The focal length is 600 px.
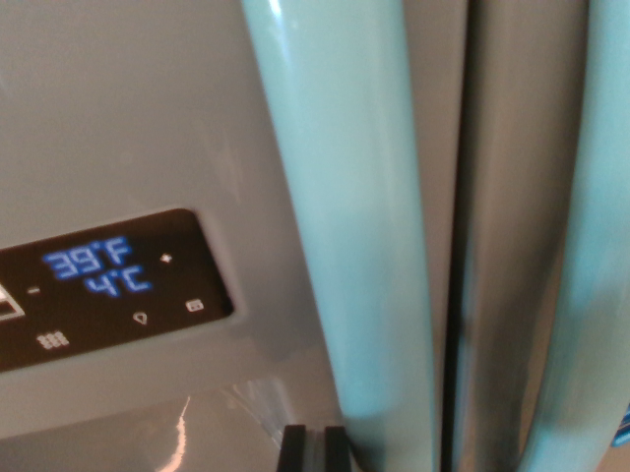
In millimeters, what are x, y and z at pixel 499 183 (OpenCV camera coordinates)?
(36, -12, 120)

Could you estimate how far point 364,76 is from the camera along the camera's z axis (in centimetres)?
9.2

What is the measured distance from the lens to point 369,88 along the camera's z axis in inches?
3.67

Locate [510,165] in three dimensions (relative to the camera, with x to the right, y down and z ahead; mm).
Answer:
(37, -15, 118)

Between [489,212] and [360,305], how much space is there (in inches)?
1.34

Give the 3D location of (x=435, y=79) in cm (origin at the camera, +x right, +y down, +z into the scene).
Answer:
(2.1, -3.0, 11.0)

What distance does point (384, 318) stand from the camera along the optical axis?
115 millimetres

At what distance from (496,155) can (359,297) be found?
1.51 inches

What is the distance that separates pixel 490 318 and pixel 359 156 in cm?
6.2

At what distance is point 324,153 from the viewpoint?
9.8 cm

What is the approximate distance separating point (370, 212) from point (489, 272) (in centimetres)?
4.3

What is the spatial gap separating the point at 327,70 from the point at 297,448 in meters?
0.080

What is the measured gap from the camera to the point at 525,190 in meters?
0.121

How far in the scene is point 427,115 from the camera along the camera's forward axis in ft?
0.373

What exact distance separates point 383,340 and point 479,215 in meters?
0.033

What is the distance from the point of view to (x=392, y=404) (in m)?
0.128

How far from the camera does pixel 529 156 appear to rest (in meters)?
0.117

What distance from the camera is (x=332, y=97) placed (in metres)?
0.093
